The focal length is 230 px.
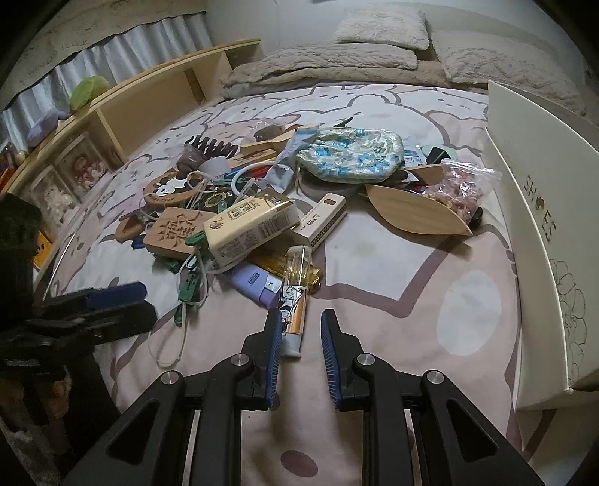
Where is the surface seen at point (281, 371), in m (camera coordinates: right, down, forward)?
(-0.012, 0.070, 0.129)

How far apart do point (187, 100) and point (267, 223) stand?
4.119ft

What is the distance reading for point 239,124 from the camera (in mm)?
548

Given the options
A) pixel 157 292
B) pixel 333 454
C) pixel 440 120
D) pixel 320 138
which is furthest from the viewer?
pixel 440 120

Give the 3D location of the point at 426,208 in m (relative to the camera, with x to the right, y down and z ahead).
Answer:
(0.095, -0.037, 0.155)

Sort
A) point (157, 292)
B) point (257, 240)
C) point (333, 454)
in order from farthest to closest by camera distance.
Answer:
point (157, 292) → point (257, 240) → point (333, 454)

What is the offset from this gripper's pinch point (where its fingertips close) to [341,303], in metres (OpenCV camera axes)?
(0.026, -0.006, 0.022)

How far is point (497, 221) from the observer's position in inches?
6.07

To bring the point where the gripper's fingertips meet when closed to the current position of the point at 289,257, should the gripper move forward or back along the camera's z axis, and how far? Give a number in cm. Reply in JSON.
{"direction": "forward", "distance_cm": 4.3}

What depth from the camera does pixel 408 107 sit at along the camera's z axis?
0.37 m

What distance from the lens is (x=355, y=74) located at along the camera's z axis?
0.61 metres

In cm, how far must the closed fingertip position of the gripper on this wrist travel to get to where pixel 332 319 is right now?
2.4

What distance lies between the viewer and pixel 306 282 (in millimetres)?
157

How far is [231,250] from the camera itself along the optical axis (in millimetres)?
168

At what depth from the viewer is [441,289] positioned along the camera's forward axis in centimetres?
13.6

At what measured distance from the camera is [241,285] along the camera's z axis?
17.4 cm

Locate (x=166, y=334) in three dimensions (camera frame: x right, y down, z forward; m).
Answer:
(-0.114, 0.065, 0.164)

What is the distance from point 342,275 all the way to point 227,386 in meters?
0.12

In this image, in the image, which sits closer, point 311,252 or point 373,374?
point 373,374

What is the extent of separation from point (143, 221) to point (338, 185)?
0.28 metres

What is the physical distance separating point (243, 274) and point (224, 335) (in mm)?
50

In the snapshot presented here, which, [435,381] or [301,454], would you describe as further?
[301,454]

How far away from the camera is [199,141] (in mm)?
325

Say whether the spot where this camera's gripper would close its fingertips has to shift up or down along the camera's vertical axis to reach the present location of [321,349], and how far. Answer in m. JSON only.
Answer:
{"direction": "down", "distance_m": 0.020}

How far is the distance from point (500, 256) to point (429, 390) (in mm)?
145

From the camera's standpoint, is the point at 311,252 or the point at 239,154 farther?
the point at 239,154

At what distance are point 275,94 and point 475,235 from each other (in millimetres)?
827
